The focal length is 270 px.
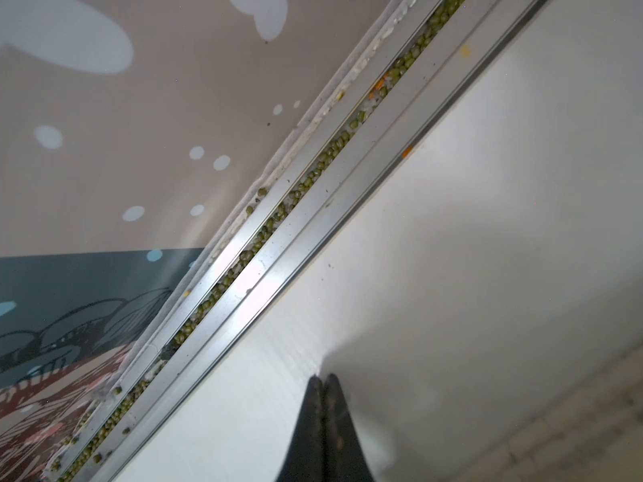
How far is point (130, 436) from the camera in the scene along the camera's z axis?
0.196 meters

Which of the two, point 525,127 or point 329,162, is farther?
point 329,162

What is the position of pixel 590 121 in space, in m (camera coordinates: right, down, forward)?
(0.068, -0.028, 0.067)

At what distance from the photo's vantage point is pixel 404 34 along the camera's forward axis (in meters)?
0.127

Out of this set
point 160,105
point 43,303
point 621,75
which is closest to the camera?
point 621,75

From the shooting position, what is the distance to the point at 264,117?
0.124 m

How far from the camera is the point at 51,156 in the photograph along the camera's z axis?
3.01 inches

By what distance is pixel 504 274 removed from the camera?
7.7 cm

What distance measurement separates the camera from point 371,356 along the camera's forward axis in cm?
8.9

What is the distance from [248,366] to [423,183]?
0.088 metres

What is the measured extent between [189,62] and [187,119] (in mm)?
19

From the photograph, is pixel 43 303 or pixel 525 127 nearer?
pixel 525 127

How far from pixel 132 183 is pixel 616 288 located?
6.07 inches

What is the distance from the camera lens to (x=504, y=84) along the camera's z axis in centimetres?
7.2

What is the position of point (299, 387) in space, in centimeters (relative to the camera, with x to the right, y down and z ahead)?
(-0.8, 4.9, 9.8)

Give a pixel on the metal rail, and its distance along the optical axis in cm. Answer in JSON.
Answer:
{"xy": [272, 258], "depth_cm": 15.5}

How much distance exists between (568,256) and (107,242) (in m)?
0.161

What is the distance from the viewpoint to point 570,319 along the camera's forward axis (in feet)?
0.242
